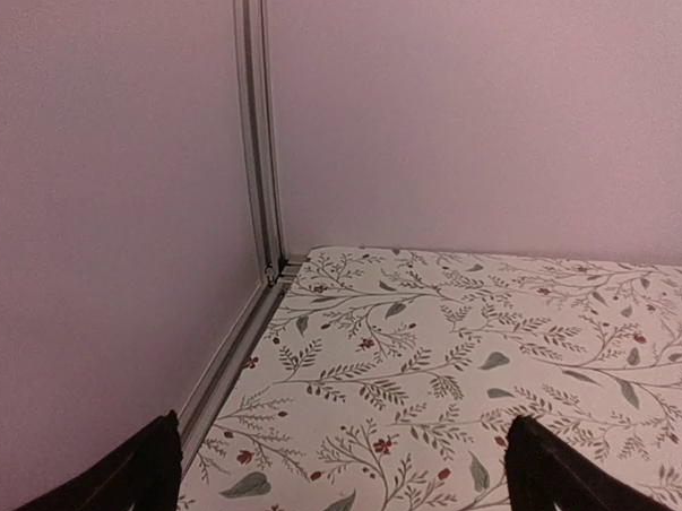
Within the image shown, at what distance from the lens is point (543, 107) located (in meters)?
0.40

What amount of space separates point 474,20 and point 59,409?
1.714 ft

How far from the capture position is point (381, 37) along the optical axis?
396 millimetres

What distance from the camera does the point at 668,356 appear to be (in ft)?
0.92

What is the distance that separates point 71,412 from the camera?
0.19m

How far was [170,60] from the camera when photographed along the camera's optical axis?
11.15 inches

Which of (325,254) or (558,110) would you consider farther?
(325,254)

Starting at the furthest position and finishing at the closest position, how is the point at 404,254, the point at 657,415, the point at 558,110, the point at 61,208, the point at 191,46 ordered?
the point at 404,254
the point at 558,110
the point at 191,46
the point at 657,415
the point at 61,208

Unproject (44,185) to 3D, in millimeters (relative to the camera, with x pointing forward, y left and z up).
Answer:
(175, 171, 39)

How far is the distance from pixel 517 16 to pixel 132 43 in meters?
0.40

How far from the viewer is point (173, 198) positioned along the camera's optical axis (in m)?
0.31

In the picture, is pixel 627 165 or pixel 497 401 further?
pixel 627 165

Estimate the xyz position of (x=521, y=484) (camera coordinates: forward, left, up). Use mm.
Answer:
(81, -47, -60)

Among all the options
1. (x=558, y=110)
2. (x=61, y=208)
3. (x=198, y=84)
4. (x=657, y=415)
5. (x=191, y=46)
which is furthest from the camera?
(x=558, y=110)

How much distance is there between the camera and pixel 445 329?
14.23 inches

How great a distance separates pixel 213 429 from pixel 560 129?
19.14 inches

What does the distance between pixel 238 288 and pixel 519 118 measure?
0.40 metres

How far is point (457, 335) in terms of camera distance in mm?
353

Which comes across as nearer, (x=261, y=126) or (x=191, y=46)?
(x=191, y=46)

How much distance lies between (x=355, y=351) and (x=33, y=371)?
0.26 meters

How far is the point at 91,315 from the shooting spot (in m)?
0.22

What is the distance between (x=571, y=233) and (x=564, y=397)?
0.907ft

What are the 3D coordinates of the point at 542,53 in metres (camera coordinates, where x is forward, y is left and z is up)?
(0.368, -0.237, 0.236)
